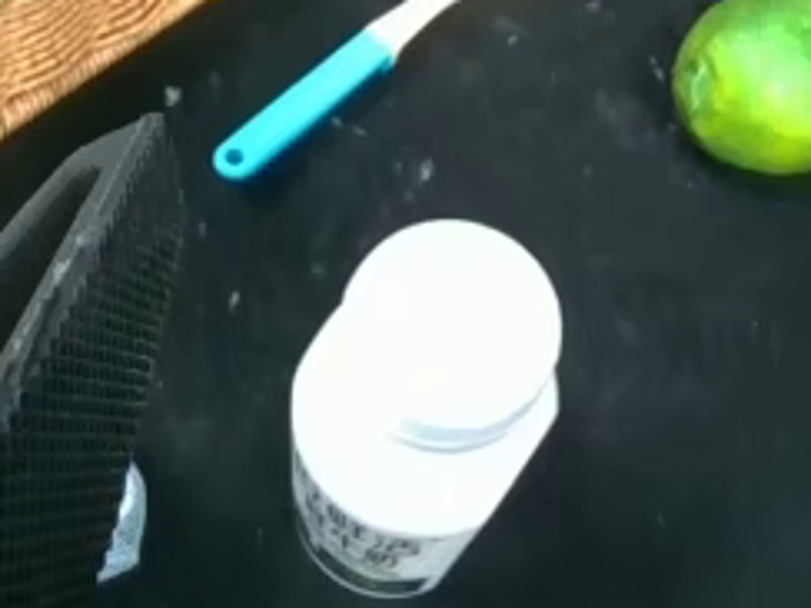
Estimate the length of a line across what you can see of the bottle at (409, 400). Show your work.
True size ≈ 5.0 cm
Endpoints: (312, 339), (521, 470)
Apparent size = sqrt((521 - 312)^2 + (470 - 339)^2) = 247 px
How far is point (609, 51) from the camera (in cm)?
41.1
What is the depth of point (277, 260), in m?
0.348
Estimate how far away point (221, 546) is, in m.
0.304
